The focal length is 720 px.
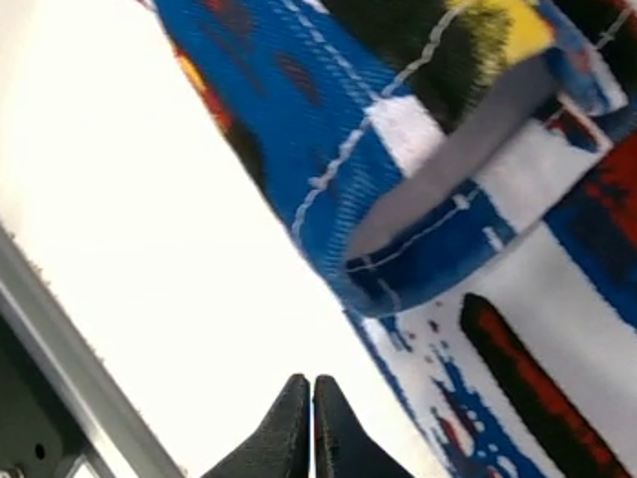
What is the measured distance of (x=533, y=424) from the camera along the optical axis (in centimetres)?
15.4

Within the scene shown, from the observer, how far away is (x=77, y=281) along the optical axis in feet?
0.88

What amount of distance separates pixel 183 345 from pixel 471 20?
156 millimetres

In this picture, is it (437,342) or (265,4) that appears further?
(437,342)

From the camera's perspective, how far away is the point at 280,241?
21.6 cm

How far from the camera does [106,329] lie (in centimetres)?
26.0

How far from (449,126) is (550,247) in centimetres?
5.2

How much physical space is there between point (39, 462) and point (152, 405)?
0.203ft

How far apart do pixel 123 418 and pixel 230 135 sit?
14.4cm

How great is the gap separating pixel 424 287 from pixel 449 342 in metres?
0.02

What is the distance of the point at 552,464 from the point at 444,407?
2.7cm

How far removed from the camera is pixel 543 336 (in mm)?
158

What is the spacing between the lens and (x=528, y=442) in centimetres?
15.3

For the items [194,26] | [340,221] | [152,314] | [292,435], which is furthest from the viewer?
[152,314]

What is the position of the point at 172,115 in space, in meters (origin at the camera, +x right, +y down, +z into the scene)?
(-0.047, -0.040, 0.238)

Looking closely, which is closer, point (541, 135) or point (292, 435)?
point (292, 435)

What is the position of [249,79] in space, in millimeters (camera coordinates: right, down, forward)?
(-14, -32, 149)

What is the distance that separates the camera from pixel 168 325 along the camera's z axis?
243mm

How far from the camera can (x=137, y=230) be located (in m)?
0.25

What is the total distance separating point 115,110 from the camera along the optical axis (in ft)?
0.83

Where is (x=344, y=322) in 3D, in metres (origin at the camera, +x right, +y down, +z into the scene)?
(0.007, 0.024, 0.203)

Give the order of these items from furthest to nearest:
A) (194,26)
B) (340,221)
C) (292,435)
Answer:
1. (194,26)
2. (340,221)
3. (292,435)

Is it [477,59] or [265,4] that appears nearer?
[477,59]
